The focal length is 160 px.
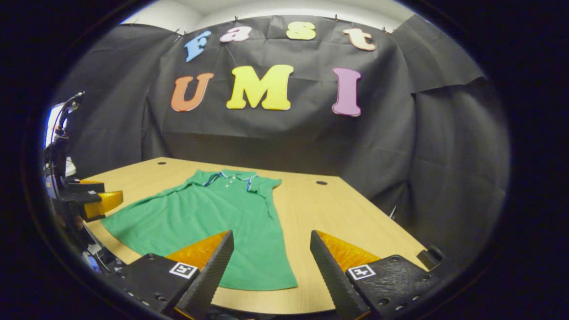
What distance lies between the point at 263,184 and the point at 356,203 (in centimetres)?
34.2

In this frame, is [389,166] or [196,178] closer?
[196,178]

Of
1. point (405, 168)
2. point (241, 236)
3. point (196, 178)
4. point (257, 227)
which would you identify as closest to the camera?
point (241, 236)

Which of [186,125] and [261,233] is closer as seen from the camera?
[261,233]

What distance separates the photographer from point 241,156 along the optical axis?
816 millimetres

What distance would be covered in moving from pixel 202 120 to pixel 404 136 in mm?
1152

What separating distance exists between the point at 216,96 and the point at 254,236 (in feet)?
2.75

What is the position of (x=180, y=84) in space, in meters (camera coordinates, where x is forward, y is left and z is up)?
(0.765, 0.685, 0.590)

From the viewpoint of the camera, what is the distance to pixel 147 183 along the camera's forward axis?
41.3 cm

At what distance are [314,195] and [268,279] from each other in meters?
0.39

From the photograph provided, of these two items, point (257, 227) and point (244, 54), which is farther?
point (244, 54)

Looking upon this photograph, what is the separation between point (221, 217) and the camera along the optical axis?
324 millimetres

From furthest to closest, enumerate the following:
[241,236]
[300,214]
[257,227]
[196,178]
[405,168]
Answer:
[405,168], [196,178], [300,214], [257,227], [241,236]

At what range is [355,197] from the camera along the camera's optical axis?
522 mm

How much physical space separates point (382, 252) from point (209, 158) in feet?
2.95

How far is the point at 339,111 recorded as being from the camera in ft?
2.40

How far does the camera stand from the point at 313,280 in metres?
0.17

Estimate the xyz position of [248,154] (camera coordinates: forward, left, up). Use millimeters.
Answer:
(814, 191, 33)

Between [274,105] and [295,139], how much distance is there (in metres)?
0.23

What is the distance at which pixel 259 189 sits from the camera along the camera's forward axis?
0.52m

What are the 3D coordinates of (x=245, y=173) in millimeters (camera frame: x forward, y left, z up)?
(703, 180, -71)

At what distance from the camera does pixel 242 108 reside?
0.77m

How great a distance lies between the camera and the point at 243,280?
0.510 ft
